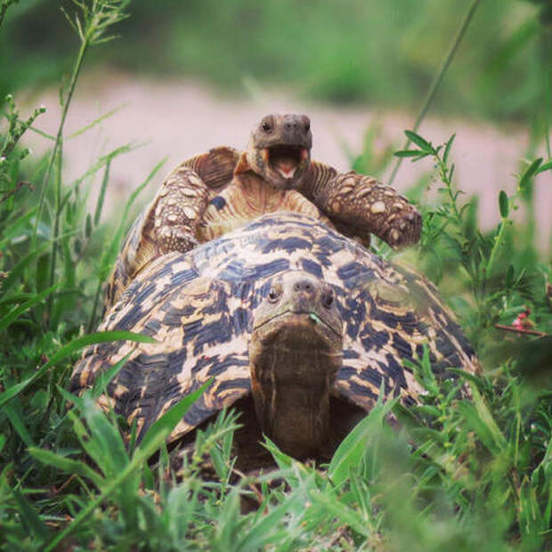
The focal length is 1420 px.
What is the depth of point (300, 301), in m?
0.864
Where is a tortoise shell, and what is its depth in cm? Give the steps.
Pixel: (228, 305)
Edge pixels: (85, 352), (445, 305)
Span in pixels = sqrt((445 - 85)^2 + (352 - 305)^2) = 363 px
Physical span: about 25.0 cm
Depth = focal length * physical span / span in pixels = 1420 * 25.0 / 363 = 97.8 cm
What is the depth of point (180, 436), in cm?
89.7
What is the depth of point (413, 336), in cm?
98.6
